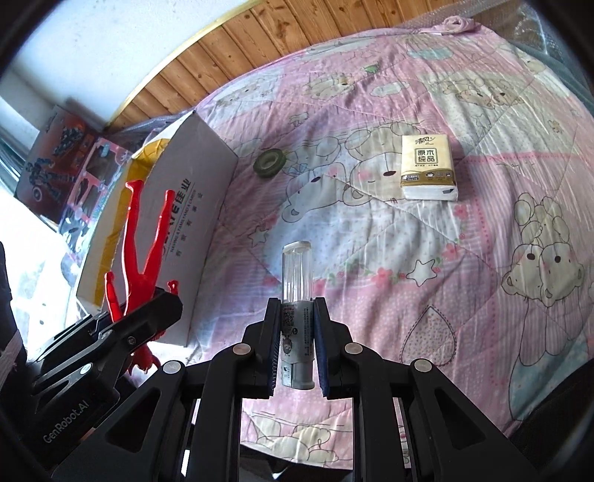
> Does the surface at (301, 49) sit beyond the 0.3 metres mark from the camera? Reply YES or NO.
YES
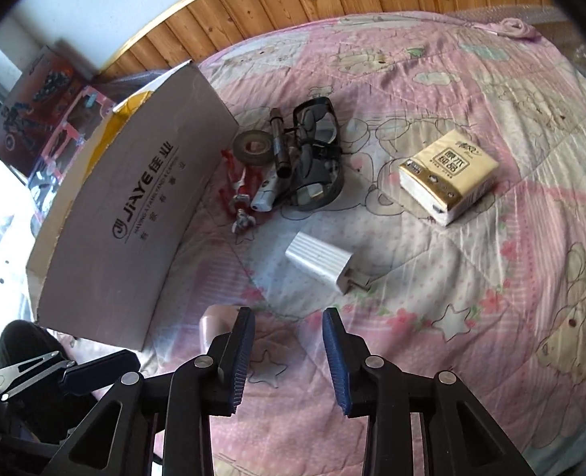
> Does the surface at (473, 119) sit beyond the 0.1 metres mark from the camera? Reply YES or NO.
YES
